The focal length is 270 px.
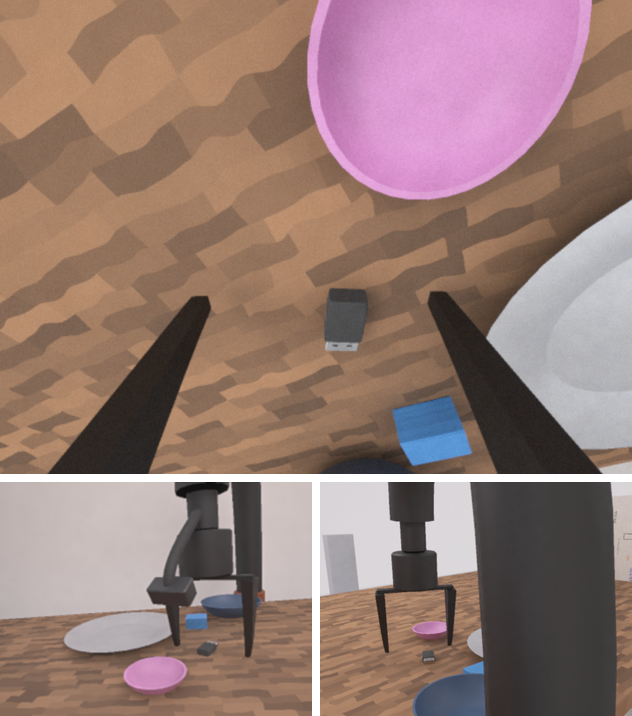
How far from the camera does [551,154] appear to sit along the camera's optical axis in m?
0.114

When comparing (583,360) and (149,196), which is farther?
(583,360)

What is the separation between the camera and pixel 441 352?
0.584 ft

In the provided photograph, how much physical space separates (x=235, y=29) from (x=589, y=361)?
270mm

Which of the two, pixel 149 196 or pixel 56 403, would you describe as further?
pixel 56 403

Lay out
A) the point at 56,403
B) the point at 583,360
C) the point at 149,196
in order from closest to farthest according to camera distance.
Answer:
the point at 149,196, the point at 583,360, the point at 56,403

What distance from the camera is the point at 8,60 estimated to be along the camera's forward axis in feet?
0.331

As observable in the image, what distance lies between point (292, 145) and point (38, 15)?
0.093 m

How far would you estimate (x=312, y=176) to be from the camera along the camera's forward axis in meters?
0.121

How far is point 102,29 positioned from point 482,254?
0.184m

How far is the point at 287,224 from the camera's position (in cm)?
13.3

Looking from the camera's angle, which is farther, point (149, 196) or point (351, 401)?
point (351, 401)

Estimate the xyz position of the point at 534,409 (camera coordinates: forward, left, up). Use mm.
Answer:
(80, -65, -51)

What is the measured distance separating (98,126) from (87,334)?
0.130m

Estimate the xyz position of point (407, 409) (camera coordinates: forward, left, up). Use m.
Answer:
(0.205, -0.068, -0.128)

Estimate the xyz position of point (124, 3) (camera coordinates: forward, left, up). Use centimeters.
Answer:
(9.2, 6.4, 7.8)

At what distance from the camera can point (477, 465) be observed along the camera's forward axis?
0.845 feet

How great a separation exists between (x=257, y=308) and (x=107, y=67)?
12.5cm

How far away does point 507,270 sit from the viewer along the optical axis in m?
0.145

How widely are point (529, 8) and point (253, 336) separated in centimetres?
19.1

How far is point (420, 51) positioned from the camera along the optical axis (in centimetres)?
9.3

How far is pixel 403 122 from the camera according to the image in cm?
10.5

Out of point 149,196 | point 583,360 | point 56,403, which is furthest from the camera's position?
point 56,403
